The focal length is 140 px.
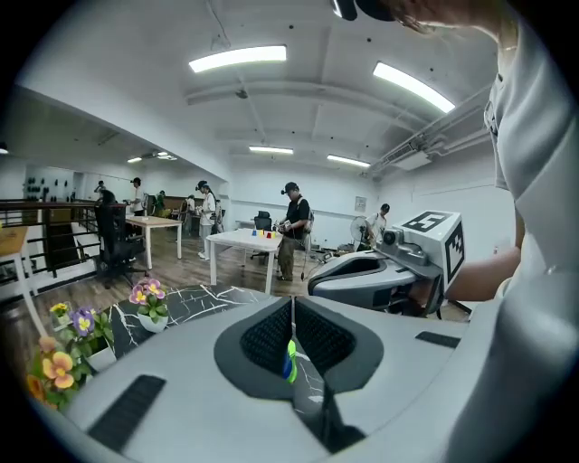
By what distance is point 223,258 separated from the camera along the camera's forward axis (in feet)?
9.201

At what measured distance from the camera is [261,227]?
3.101 metres

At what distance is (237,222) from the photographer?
4618 mm

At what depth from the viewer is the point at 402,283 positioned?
0.326ft

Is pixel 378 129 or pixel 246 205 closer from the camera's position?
pixel 378 129

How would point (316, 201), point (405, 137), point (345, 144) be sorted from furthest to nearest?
point (316, 201) > point (345, 144) > point (405, 137)

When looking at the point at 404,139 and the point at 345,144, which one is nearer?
the point at 404,139

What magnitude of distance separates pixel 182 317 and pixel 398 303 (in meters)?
0.554

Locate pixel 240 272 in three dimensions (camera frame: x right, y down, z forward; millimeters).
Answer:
(-899, 759, 2308)

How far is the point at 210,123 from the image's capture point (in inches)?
106.73

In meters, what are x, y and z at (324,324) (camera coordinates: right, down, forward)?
(0.020, 0.057, 0.072)

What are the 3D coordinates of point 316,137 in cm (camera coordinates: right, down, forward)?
(67.5, -244.4, 319.1)

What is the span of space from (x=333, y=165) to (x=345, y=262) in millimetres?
4945

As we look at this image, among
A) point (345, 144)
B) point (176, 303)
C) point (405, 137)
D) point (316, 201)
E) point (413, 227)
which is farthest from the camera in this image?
point (316, 201)

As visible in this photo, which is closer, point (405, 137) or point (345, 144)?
point (405, 137)

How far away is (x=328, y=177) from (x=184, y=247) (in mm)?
4810

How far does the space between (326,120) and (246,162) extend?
3.014 m

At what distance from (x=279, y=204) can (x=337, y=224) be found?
7.061ft

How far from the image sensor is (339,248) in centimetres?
459.8

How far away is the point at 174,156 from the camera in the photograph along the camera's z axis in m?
2.283

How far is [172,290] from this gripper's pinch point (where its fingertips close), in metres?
0.633

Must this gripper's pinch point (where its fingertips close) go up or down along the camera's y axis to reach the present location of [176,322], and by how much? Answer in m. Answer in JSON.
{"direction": "down", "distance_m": 0.235}

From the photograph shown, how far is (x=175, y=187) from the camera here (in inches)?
160.37

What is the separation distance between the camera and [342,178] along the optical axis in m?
4.468

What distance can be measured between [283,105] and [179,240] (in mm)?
3384

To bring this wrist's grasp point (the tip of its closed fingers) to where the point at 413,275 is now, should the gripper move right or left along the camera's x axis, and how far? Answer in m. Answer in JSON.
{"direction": "right", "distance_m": 0.108}

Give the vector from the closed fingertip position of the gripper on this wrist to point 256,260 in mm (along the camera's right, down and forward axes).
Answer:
(-778, 641, 2898)
